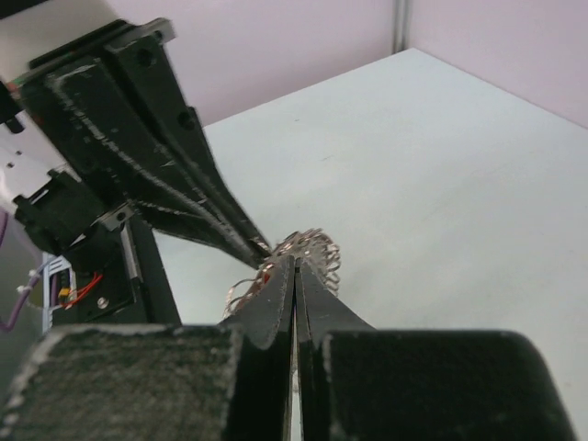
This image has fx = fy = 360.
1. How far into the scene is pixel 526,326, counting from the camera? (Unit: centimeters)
38.4 centimeters
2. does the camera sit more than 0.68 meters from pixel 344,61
yes
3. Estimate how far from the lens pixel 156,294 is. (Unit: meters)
0.482 meters
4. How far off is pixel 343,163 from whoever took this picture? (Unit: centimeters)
60.6 centimeters
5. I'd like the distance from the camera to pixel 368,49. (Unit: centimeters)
86.8 centimeters
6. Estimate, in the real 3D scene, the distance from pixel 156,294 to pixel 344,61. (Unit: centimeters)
68.3 centimeters
